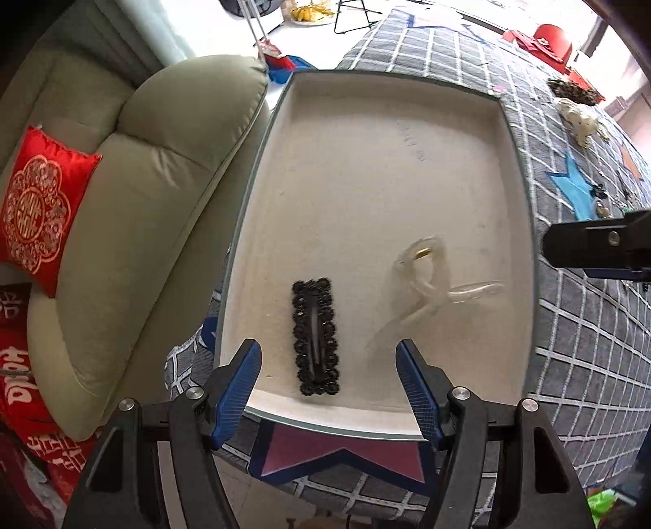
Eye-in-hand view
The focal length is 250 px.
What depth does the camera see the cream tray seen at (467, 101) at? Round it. Approximately 7 inches
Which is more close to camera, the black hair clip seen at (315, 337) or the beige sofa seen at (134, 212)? The black hair clip
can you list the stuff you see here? there's a tray with a black hair clip and a clear plastic item on it, a checked cloth, a sofa, red cushions, star shapes and black gripper jaws.
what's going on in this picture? a gripper with blue-padded jaws is held over a pale tray holding two small items, on a checked cloth beside a sofa with red cushions.
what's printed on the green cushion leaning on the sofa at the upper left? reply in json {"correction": "the cushion at the upper left is red, not green", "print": "a round ornate pale gold design"}
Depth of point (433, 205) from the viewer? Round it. Approximately 7 inches
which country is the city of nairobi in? nairobi is in kenya.
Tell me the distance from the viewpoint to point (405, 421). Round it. Approximately 6 inches
